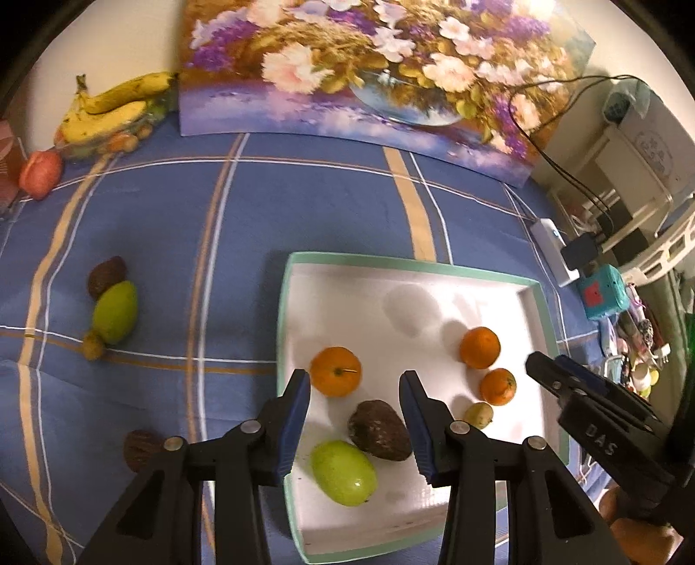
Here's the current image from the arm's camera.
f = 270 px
I'd like the distance from the camera to the brown fruit at pixel (379,431).
A: 32 cm B: 23 cm C: 16 cm
C
The spot at pixel (228,237) or the green fruit at pixel (343,473), farther from camera?
A: the green fruit at pixel (343,473) B: the spot at pixel (228,237)
B
Of the spot at pixel (149,422) and the spot at pixel (167,275), which has the smaller depth?
A: the spot at pixel (167,275) B: the spot at pixel (149,422)
B
Out of the spot at pixel (506,201) and the spot at pixel (272,440), which is closer in?
A: the spot at pixel (272,440) B: the spot at pixel (506,201)
A
i need the depth for the spot at pixel (314,519)
A: 24 cm B: 15 cm
B
From the viewpoint of this shot, is the spot at pixel (350,181) under 50 cm away?
A: No B: Yes
B
